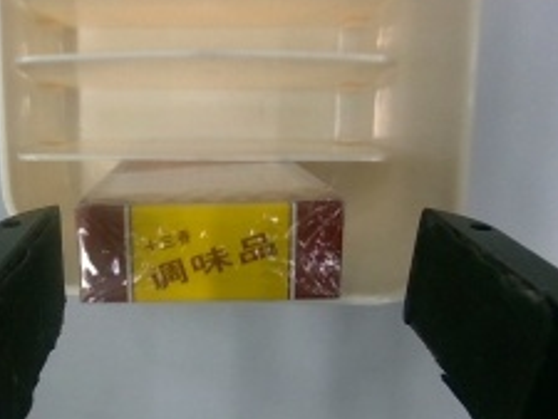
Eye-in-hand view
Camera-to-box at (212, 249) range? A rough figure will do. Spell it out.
five inches

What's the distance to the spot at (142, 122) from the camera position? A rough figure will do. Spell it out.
nine inches

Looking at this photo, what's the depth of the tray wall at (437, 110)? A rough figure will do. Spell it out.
seven inches

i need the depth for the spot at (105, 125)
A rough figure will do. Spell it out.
nine inches

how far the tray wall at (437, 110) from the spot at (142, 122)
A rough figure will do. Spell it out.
five inches

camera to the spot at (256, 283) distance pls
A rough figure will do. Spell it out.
five inches

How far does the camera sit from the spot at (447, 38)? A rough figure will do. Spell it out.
six inches

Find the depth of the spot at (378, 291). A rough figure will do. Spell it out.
six inches

